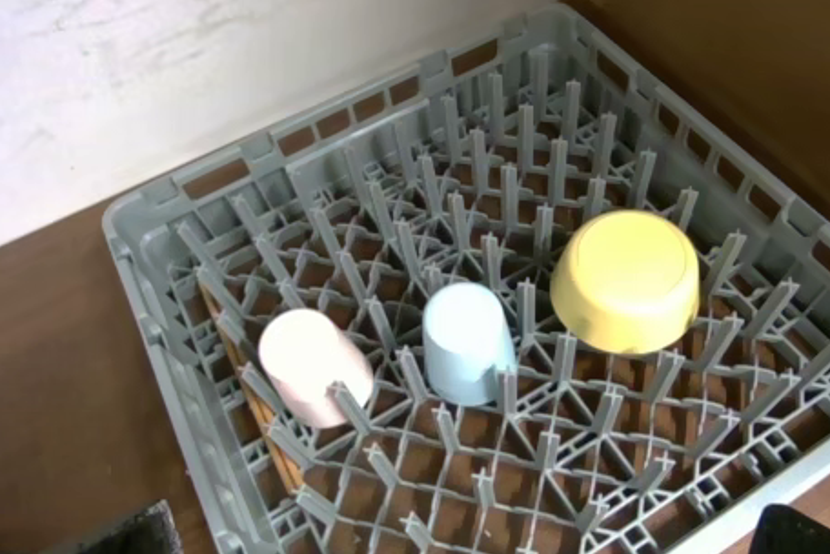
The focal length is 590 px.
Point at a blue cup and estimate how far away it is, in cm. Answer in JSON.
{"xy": [466, 327], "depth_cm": 41.5}
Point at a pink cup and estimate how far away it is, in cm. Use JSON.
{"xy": [308, 354], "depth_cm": 41.7}
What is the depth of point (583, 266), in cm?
44.6
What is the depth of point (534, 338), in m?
0.498
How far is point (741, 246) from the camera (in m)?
0.485
